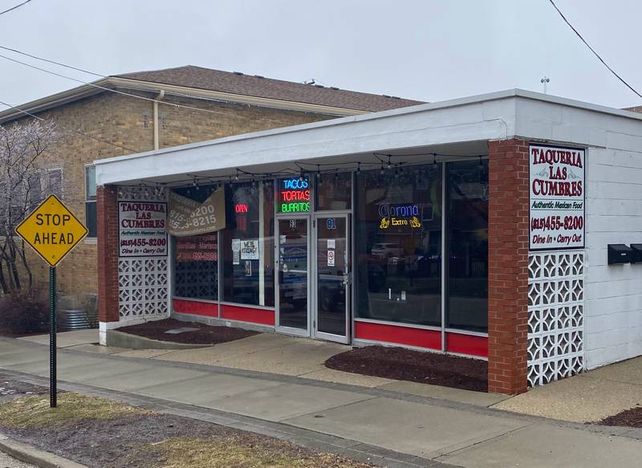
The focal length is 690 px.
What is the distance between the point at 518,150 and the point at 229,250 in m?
8.19

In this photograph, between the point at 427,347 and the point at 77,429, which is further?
the point at 427,347

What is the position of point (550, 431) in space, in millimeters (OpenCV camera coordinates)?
(2260, 1941, 6805)

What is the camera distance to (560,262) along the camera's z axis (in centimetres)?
870

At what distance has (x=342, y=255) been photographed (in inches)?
479

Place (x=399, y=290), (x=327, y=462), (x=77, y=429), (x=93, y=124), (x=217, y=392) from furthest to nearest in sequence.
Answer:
(x=93, y=124)
(x=399, y=290)
(x=217, y=392)
(x=77, y=429)
(x=327, y=462)

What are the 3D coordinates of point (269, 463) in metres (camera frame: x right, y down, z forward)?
(-0.46, 2.03, 6.14)

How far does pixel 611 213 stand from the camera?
9.35 m

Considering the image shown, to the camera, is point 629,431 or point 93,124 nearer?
point 629,431

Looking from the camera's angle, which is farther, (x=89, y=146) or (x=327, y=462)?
(x=89, y=146)

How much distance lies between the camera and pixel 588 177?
8984 mm

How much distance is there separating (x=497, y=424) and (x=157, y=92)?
14.1 metres

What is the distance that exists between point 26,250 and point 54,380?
50.8ft

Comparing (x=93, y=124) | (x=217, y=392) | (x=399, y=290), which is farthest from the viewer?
(x=93, y=124)

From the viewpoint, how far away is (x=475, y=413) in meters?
7.56

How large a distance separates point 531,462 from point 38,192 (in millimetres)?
16684

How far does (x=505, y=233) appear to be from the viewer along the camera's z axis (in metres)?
8.09

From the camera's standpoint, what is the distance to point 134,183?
1496 cm

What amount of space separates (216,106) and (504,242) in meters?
13.4

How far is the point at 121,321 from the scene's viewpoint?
15.2 metres

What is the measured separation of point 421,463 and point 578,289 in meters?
4.05

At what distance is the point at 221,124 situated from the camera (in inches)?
781

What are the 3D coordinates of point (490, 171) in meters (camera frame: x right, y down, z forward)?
(2.01, -0.74, 8.20)
